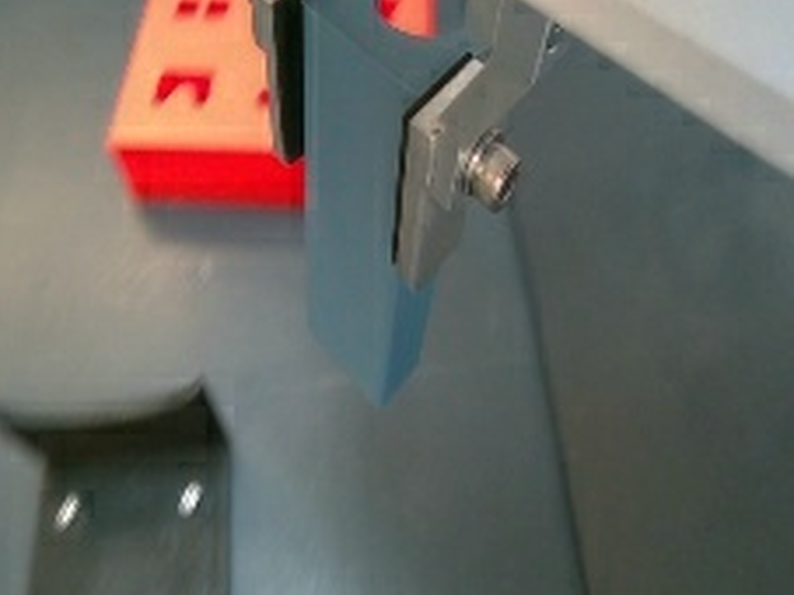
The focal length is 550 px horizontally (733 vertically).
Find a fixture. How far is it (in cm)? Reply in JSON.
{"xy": [110, 544], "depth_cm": 32.6}
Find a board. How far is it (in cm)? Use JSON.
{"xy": [232, 68], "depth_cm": 41.1}
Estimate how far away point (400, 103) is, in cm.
11.9
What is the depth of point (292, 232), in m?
0.41
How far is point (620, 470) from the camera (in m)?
0.30
